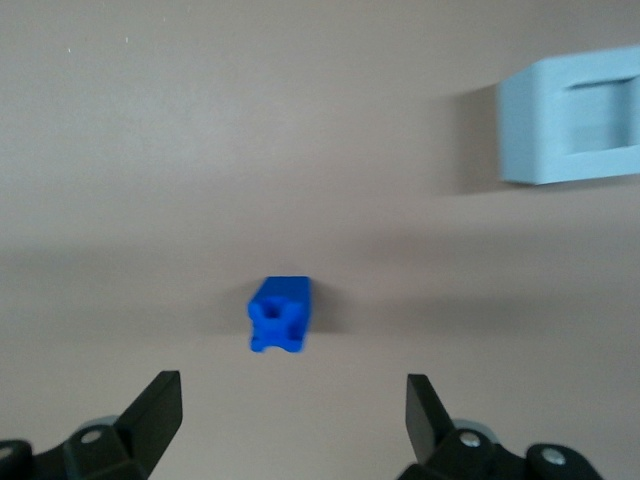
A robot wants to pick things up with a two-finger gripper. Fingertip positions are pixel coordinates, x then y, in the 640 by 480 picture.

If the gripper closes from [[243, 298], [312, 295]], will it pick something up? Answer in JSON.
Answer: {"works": true}

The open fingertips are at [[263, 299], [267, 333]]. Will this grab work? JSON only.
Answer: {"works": false, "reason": "too_narrow"}

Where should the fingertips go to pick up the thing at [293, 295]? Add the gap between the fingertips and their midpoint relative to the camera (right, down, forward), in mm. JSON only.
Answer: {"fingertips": [[242, 318], [318, 314]], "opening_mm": 69, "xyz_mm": [-40, 68, 345]}

